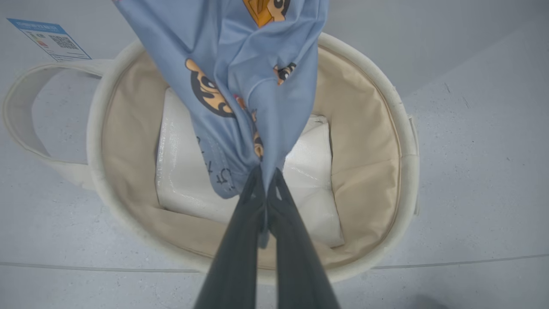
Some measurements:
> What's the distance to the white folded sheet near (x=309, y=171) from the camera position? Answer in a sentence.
The distance from the camera to the white folded sheet near (x=309, y=171) comes out to 33.5 centimeters.
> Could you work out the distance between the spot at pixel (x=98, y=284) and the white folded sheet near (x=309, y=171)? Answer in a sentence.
The real-world distance between the spot at pixel (x=98, y=284) and the white folded sheet near (x=309, y=171) is approximately 39.1 centimeters.
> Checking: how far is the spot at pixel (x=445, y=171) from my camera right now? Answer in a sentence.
The image puts the spot at pixel (x=445, y=171) at a depth of 49.7 centimeters.
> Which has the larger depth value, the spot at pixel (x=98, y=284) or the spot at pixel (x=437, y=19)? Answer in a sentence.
Of the two, the spot at pixel (x=98, y=284) and the spot at pixel (x=437, y=19), the farther is the spot at pixel (x=98, y=284).
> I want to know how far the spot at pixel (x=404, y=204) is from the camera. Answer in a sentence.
The camera sees the spot at pixel (x=404, y=204) at a depth of 19.0 centimeters.
